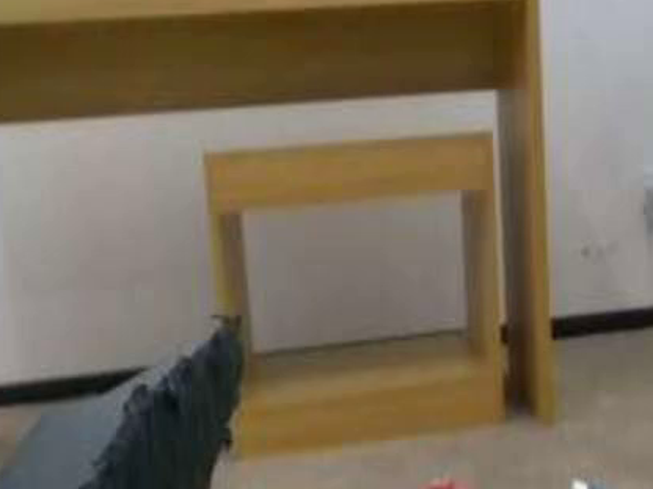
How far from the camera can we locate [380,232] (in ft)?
7.126

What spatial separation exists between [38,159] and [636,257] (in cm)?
168.8

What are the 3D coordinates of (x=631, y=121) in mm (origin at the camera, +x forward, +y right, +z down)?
(2154, 910, -284)

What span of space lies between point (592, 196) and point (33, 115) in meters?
1.458

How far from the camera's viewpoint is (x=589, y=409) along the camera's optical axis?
63.00 inches

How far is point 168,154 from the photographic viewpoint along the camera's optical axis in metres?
2.222

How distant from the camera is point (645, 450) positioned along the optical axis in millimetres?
1344

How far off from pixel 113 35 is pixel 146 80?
0.332 feet

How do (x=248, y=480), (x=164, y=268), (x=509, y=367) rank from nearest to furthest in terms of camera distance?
(x=248, y=480)
(x=509, y=367)
(x=164, y=268)

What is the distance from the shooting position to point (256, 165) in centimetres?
158.7

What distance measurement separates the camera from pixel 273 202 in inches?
62.48

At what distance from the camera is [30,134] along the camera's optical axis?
2232 mm

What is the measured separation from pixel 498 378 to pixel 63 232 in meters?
1.258

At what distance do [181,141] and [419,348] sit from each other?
815 millimetres

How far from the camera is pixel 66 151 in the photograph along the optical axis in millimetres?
2230

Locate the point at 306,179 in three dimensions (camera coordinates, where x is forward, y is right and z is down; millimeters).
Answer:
(1585, -29, -95)

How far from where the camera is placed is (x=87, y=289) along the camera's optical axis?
223.6 cm

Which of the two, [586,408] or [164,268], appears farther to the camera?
[164,268]

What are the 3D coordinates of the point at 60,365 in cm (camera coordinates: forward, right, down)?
(224.1, -70.3, 25.9)

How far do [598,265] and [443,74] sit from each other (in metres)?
0.708

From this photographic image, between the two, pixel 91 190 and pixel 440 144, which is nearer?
pixel 440 144

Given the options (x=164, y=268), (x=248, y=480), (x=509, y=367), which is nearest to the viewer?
(x=248, y=480)

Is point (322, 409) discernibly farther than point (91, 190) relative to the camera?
No
